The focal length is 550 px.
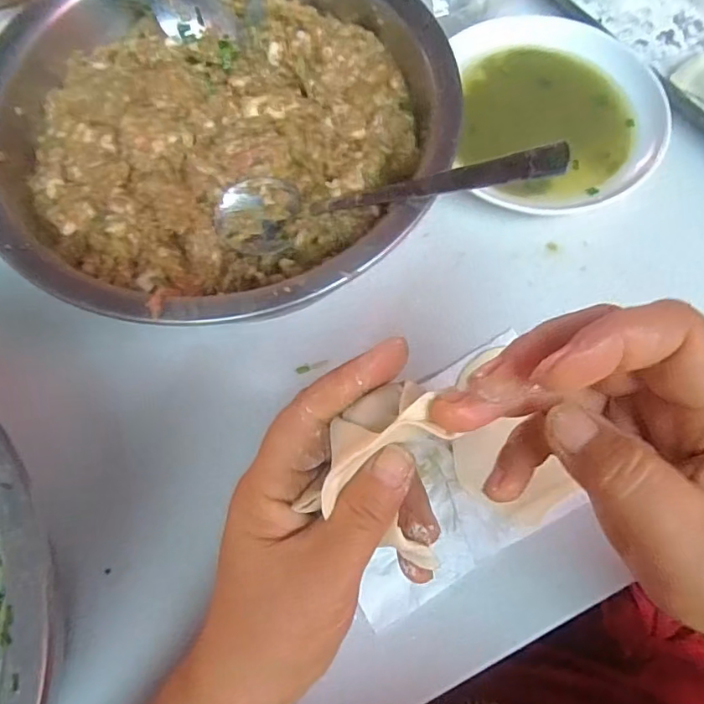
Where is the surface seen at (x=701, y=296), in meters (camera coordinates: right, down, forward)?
(0.229, -0.036, 0.352)

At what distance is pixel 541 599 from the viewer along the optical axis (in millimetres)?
285

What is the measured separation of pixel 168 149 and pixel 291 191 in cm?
7.6

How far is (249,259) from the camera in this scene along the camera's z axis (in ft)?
1.068

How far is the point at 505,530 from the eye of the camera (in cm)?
30.0

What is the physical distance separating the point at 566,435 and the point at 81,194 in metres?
0.288

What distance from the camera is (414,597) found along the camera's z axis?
292 millimetres

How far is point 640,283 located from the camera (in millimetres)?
360

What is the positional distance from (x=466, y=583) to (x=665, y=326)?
199 millimetres

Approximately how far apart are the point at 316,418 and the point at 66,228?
201 mm

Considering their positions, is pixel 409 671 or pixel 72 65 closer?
pixel 409 671

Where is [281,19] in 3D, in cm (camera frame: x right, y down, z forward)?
(-4.5, -21.4, 36.6)

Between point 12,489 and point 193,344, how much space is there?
15.6cm

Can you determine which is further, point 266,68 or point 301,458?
point 266,68

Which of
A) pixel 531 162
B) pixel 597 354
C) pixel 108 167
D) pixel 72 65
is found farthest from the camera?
pixel 72 65

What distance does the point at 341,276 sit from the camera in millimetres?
261

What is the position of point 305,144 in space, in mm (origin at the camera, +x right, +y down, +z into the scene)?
(-26, -119, 324)

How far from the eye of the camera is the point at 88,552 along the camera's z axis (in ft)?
0.999

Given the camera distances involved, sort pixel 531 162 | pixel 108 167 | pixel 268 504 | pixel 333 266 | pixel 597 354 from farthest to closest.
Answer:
1. pixel 108 167
2. pixel 333 266
3. pixel 531 162
4. pixel 268 504
5. pixel 597 354

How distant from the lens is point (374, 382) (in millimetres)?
204

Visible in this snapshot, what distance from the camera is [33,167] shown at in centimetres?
32.6

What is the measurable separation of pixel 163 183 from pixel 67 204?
0.173ft

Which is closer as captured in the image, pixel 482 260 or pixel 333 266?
pixel 333 266
